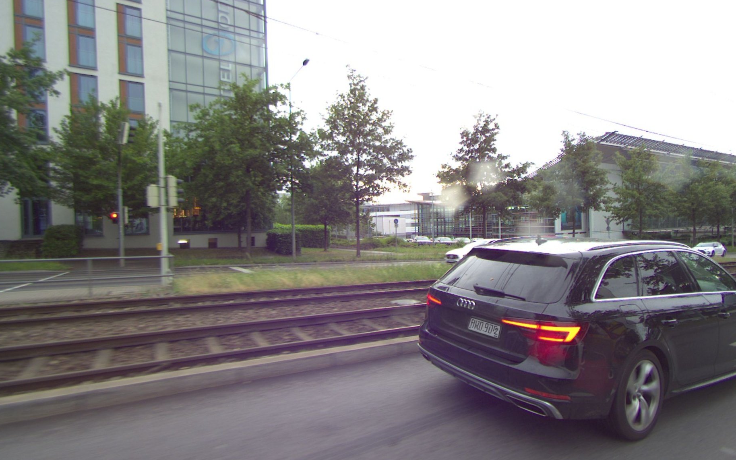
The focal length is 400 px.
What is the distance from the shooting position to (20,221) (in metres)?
26.5

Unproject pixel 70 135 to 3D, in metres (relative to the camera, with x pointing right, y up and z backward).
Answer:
(-17.68, 5.37, -23.84)

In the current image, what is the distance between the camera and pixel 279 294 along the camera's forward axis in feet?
32.8

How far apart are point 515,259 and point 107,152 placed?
28444 millimetres

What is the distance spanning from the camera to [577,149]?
3806 centimetres

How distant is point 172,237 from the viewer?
103 ft

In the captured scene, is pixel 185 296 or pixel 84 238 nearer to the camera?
pixel 185 296

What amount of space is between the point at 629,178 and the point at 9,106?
174 feet

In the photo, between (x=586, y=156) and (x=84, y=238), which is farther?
(x=586, y=156)

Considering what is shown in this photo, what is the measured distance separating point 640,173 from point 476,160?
28378 mm

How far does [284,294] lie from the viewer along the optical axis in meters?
9.99

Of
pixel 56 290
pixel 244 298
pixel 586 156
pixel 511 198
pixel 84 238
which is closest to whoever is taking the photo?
pixel 244 298

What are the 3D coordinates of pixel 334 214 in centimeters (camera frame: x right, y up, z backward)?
(-295, 132, -3488)

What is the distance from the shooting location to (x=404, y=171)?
28.7 meters

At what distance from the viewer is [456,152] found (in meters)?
33.6

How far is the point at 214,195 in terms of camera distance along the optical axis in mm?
26319

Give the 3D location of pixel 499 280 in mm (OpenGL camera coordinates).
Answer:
(845, -309, -2543)

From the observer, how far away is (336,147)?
2508 centimetres

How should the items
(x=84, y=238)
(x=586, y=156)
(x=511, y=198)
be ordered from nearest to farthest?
1. (x=84, y=238)
2. (x=511, y=198)
3. (x=586, y=156)

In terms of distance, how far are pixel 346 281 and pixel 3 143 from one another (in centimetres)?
1998

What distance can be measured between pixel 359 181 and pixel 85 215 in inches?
770

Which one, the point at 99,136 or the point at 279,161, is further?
the point at 99,136

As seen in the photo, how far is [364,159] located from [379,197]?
115 inches
